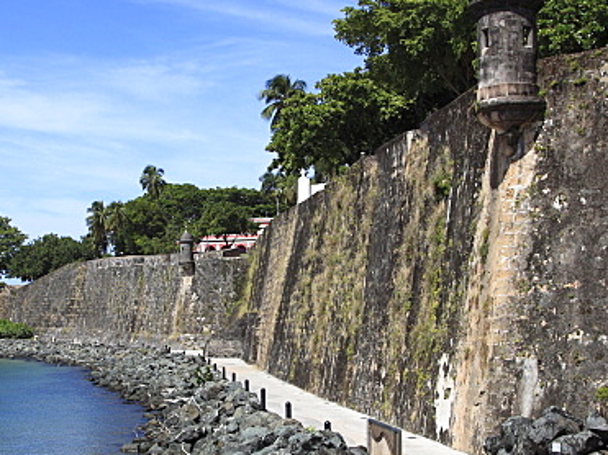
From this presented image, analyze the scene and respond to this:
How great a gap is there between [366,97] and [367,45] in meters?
3.47

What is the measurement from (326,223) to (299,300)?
4.25 meters

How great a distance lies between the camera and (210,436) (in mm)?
28354

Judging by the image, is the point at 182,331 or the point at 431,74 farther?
the point at 182,331

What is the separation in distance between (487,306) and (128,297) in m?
57.2

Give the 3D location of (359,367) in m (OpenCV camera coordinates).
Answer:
(1.65, 4.18, 31.87)

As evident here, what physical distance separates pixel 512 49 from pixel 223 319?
45606mm

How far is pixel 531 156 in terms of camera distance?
2169 centimetres

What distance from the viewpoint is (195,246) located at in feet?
243

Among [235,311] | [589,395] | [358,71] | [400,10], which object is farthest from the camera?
[235,311]

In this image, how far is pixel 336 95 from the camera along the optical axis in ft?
155

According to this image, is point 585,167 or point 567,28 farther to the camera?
point 567,28

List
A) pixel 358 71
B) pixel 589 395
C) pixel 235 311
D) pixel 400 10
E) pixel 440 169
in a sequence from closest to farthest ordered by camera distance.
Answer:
pixel 589 395 → pixel 440 169 → pixel 400 10 → pixel 358 71 → pixel 235 311

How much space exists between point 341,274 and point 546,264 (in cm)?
1591

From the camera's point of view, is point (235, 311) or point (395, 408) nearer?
point (395, 408)

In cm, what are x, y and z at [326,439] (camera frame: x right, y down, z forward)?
(38, 361, 1815)

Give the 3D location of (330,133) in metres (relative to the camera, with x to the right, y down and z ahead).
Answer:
(1.18, -4.31, 49.22)

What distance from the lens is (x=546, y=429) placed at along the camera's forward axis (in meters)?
19.0

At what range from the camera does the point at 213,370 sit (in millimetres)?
46443

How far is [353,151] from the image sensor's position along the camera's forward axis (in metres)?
50.6

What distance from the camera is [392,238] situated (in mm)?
30738

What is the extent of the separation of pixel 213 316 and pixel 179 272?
17.7 feet

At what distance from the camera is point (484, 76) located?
21753mm
